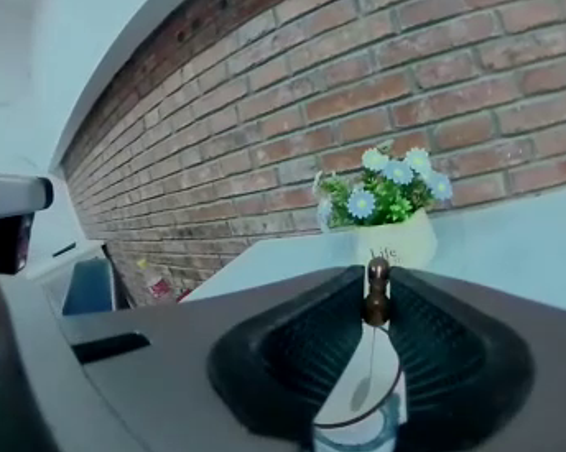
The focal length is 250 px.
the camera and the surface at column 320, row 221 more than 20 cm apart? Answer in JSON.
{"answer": true}
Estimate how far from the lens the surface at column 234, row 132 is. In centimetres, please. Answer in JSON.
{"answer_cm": 62.4}
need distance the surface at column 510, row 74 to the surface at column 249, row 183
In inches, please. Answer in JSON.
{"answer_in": 25.0}
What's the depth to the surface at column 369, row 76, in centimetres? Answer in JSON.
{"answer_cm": 37.9}
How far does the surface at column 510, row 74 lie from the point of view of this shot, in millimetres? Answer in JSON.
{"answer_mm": 232}
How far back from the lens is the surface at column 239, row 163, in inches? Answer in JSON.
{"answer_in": 25.9}
